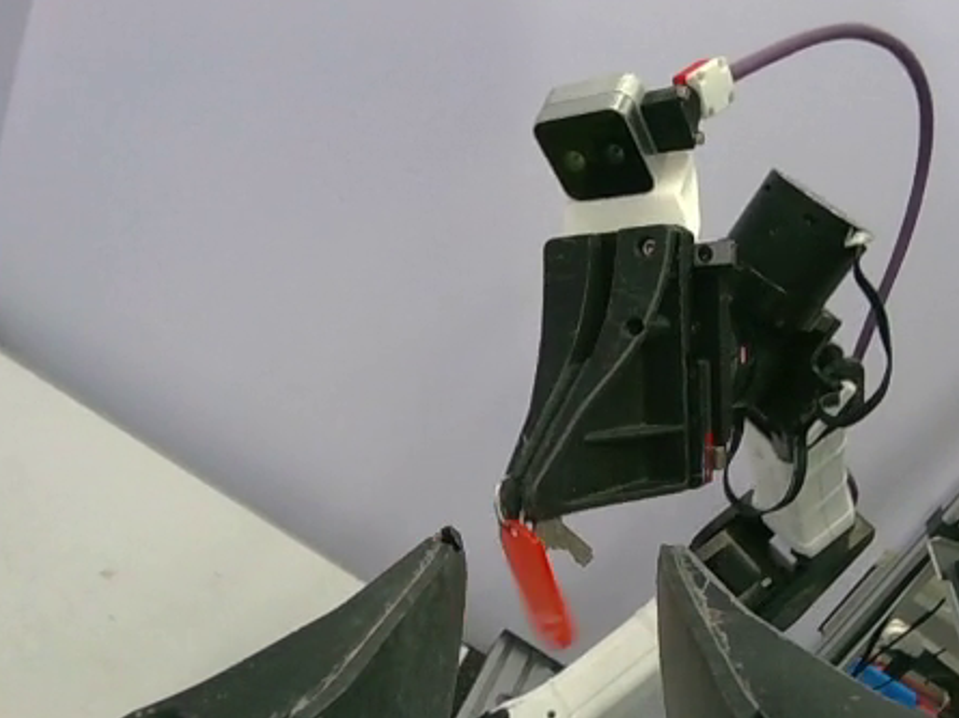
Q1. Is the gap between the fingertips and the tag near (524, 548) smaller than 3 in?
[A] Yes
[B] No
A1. B

